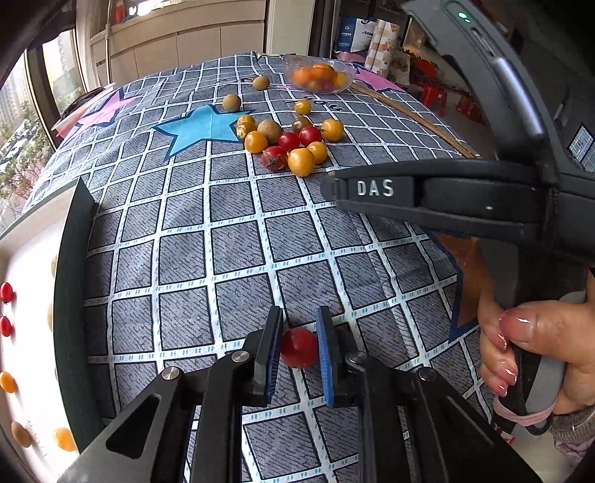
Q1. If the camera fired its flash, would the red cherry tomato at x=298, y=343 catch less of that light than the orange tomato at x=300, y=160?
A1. no

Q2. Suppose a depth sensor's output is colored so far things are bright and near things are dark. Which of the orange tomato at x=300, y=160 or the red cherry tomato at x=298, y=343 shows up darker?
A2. the red cherry tomato

